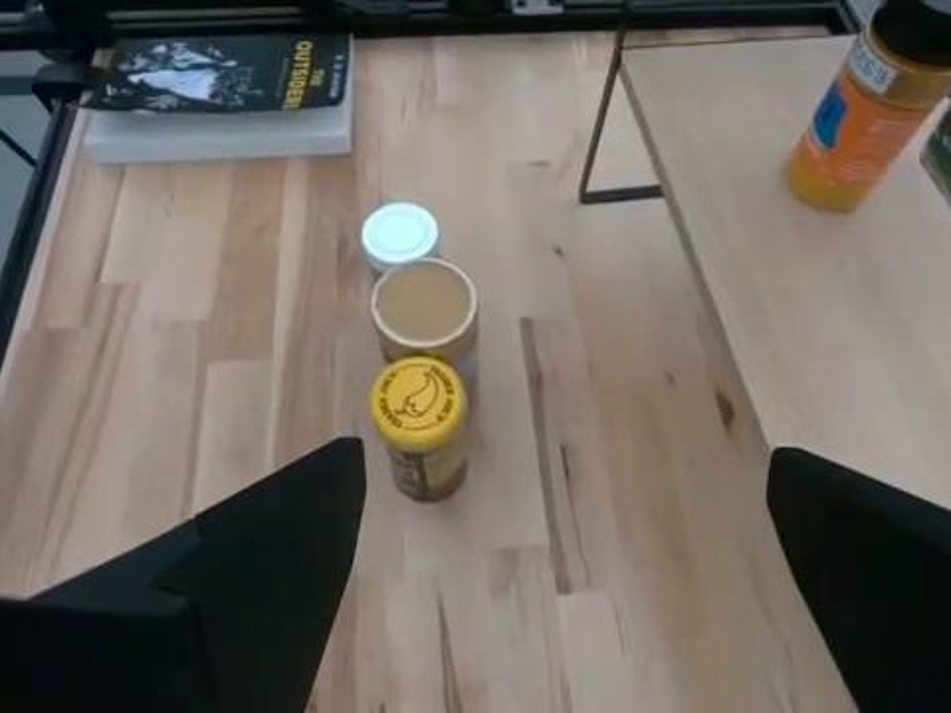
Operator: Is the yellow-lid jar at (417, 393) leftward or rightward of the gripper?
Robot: Left
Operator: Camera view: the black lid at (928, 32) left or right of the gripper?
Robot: Right
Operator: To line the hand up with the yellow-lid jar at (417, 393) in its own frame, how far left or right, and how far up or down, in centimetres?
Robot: 5.9cm left and 7.2cm down
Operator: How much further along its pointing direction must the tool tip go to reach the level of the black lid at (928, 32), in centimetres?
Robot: 19.5cm
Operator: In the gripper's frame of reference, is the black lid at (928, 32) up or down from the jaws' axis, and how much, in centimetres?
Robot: 9.1cm up
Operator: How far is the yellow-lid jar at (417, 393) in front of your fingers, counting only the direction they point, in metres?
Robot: 0.204m
